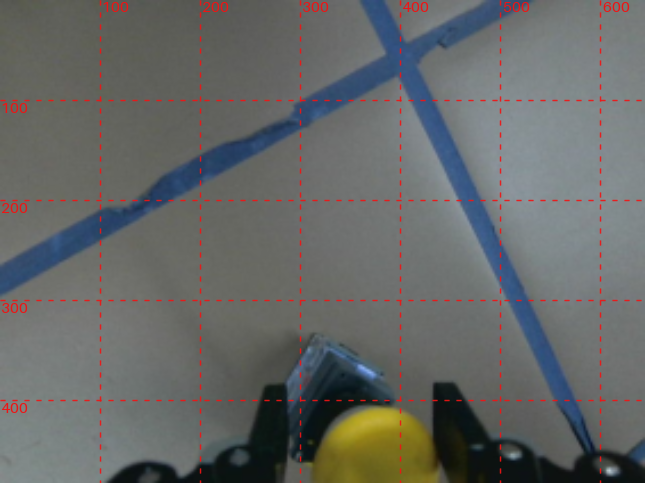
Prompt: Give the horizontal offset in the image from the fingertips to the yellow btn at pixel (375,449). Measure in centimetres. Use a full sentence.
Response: Seen from the wrist camera, the yellow btn at pixel (375,449) is offset from the fingertips by 0.3 cm to the right.

